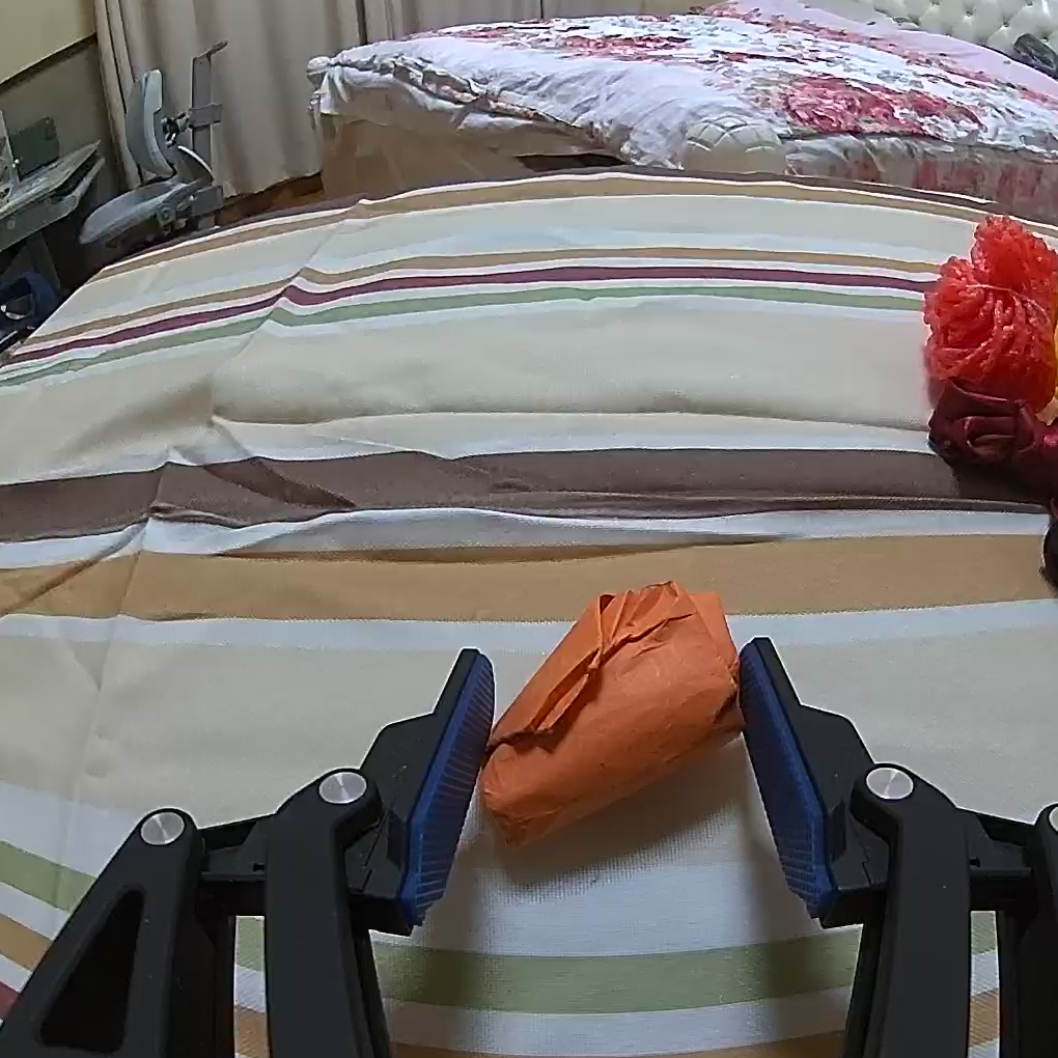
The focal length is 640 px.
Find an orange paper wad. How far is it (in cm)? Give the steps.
Location: (613, 713)
Edges: (563, 637), (648, 786)
Size in pixels = sqrt((648 - 563)^2 + (786 - 637)^2) = 172 px
Real size: about 3.1 cm
Distance = focal length * real size / size in pixels = 640 * 3.1 / 172 = 11.5 cm
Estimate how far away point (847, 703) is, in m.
0.13
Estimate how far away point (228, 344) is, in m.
0.24
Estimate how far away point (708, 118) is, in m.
0.46
